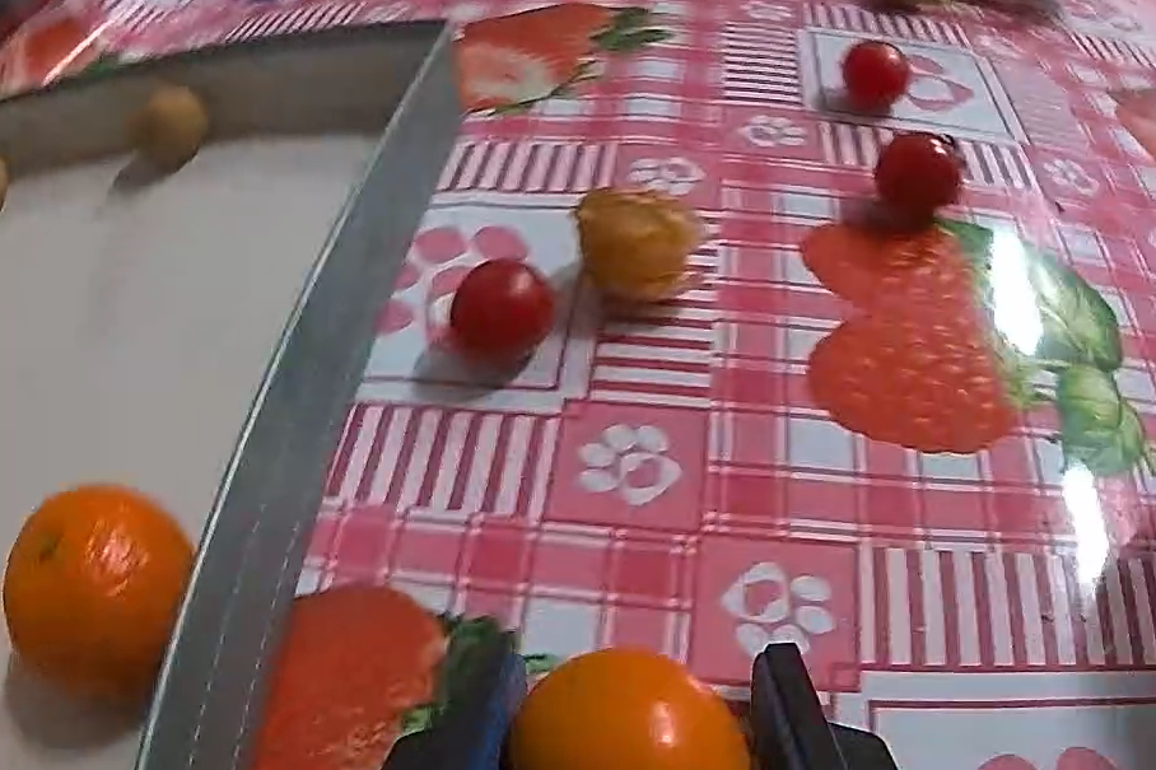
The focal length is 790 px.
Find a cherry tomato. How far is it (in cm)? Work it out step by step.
Position in the image: (503, 309)
Opposite edges: (478, 358), (525, 263)
Apparent size = sqrt((525 - 478)**2 + (358 - 263)**2) = 106 px
Real size ~ 2.2 cm
Depth = focal length * real size / apparent size = 790 * 2.2 / 106 = 16.4 cm
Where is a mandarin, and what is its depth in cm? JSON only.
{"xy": [630, 764], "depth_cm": 9.7}
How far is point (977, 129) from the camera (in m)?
0.222
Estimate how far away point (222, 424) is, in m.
0.155
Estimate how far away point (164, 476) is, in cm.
14.8
